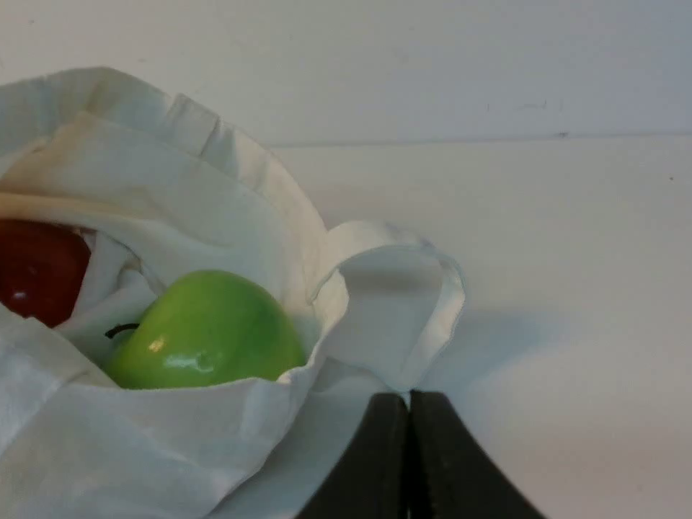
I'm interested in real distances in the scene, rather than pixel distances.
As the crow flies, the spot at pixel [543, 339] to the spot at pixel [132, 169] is 23.4 cm.
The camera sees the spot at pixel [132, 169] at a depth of 33.0 cm.
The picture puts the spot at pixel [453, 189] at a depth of 49.4 cm.
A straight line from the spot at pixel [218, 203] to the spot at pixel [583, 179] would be 30.3 cm long.
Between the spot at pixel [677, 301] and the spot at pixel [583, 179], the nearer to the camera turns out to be the spot at pixel [677, 301].
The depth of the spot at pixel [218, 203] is 34.7 cm.
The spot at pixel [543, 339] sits 35.6 cm from the camera.
